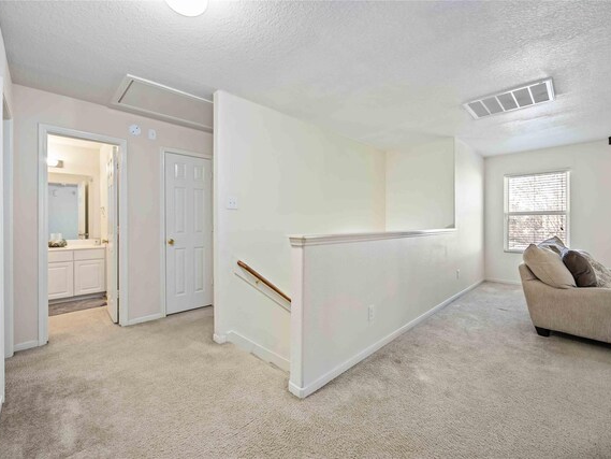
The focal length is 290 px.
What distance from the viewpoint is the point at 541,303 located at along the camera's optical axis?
9.47 feet

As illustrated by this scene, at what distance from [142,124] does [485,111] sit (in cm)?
384

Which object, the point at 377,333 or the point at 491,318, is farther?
the point at 491,318

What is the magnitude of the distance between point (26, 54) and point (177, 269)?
2352 mm

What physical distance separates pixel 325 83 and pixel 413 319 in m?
2.54

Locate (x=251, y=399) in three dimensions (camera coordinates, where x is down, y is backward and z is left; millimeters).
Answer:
(1080, -1836, 345)

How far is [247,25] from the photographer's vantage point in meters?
1.82

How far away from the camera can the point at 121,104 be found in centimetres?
291

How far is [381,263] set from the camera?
260cm

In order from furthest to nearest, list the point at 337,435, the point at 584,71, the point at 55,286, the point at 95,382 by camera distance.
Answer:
the point at 55,286 > the point at 584,71 > the point at 95,382 > the point at 337,435

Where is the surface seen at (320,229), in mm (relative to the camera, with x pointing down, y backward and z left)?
(-1, -3875, -193)

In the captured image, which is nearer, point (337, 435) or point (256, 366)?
point (337, 435)

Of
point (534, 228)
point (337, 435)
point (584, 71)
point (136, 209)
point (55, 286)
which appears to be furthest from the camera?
point (534, 228)

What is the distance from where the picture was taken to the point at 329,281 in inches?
81.0

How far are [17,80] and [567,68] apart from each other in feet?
15.1

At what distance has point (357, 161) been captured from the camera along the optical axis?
179 inches

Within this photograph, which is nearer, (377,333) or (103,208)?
(377,333)

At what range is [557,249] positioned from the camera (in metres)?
3.27

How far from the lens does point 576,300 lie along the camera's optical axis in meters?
2.71

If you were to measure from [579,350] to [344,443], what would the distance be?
244cm

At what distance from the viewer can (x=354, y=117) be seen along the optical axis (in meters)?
3.49

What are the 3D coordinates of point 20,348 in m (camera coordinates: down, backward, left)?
(1.05, -2.49, 2.52)

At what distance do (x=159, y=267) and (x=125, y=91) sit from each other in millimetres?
1873
